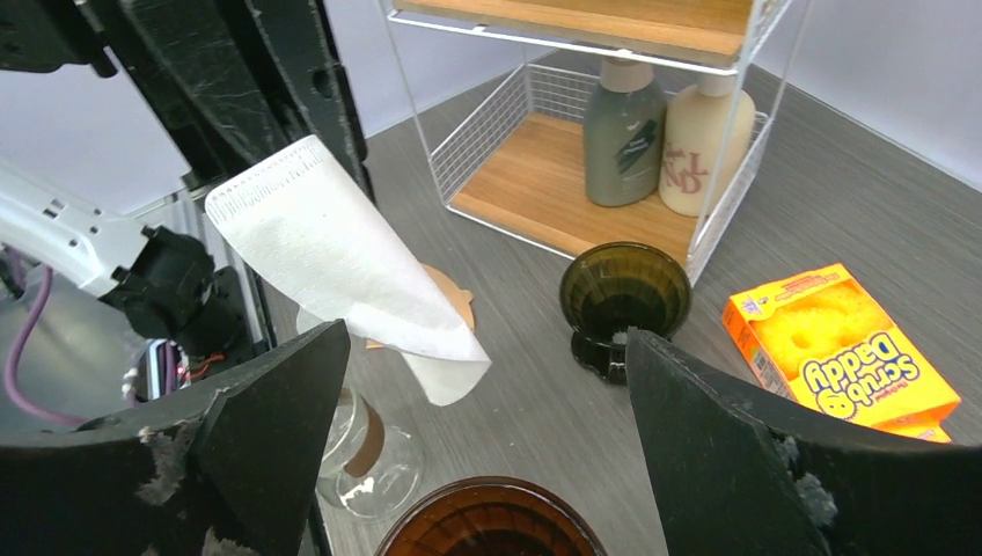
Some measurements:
**To touch the filter, would the camera have to travel farther than the dark dripper is from it?
[a] no [b] yes**
a

**Which answer, right or left, is the true side of the gripper where the filter sits in the camera view?
[a] right [b] left**
b

**To crop the dark dripper out of this picture while leaving the filter in, which edge, right or left, should the crop come from?
[a] right [b] left**
a

**Suppose scene points in front of the lens get negative z values. Which object's z is the minimum of the two, the filter or the dark dripper?
[a] the filter [b] the dark dripper**
b

